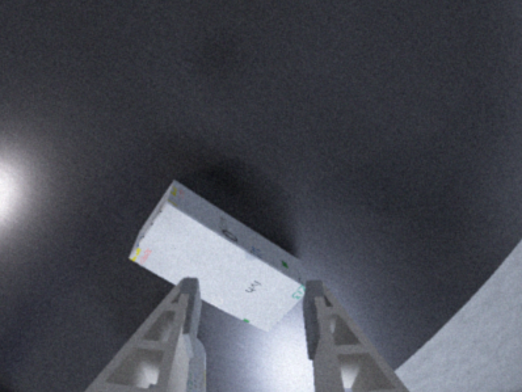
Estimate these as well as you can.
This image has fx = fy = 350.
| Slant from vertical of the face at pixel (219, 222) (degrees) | 0 |
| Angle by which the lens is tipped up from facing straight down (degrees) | 22 |
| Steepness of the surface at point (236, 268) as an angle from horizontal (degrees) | 0 |
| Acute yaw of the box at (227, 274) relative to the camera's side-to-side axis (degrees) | 38 |
